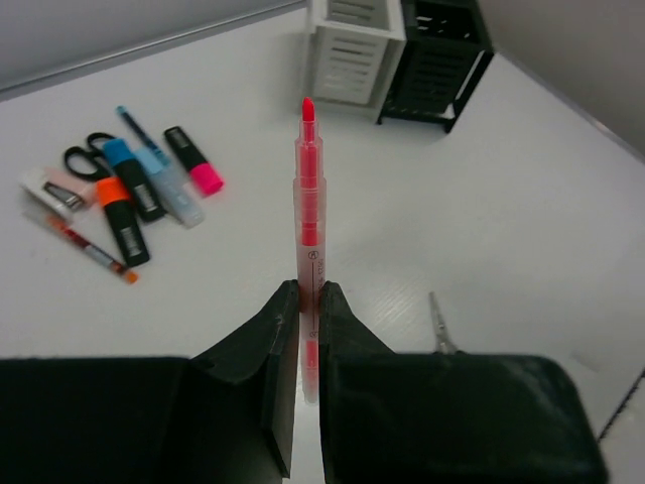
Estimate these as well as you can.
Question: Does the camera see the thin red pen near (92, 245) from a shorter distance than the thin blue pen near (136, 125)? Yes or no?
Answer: Yes

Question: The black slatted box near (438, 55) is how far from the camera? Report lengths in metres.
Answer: That's 0.458 m.

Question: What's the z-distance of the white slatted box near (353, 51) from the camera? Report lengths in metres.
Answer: About 0.455 m from the camera.

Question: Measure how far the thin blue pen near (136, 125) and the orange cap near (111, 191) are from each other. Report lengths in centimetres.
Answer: Best guess: 10.5 cm.

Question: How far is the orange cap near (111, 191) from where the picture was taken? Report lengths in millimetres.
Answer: Maybe 409 mm.

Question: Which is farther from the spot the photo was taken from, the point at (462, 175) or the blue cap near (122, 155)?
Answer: The point at (462, 175) is deeper.

